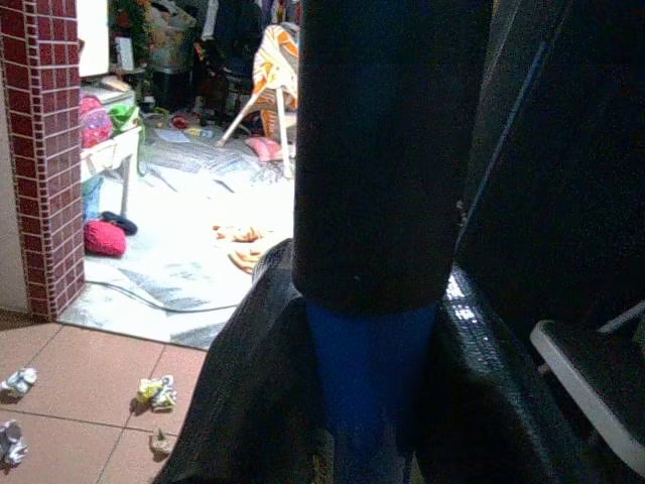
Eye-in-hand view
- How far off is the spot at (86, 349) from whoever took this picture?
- about 1.075 meters
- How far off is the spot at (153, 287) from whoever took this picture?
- about 1.352 meters
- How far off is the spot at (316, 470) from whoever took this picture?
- about 0.069 meters
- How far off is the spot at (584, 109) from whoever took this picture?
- about 0.861 meters
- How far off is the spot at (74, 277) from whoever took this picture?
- about 1.189 meters
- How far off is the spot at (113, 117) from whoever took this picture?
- about 1.407 meters
